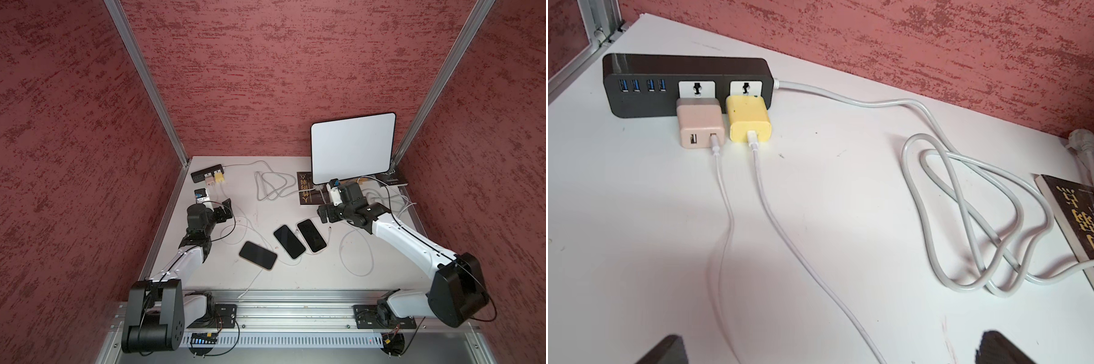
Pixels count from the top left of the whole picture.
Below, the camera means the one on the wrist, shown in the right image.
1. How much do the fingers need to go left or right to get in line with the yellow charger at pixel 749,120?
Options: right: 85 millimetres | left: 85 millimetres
left: 85 millimetres
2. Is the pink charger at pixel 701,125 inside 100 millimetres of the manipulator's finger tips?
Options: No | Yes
No
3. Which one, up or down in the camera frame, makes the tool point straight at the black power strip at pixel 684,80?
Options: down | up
up
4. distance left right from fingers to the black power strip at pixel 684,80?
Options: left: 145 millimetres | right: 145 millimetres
left: 145 millimetres
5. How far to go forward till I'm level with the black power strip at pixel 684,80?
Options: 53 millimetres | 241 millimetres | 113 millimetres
241 millimetres
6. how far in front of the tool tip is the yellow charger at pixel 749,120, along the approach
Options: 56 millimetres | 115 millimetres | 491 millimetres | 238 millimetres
238 millimetres
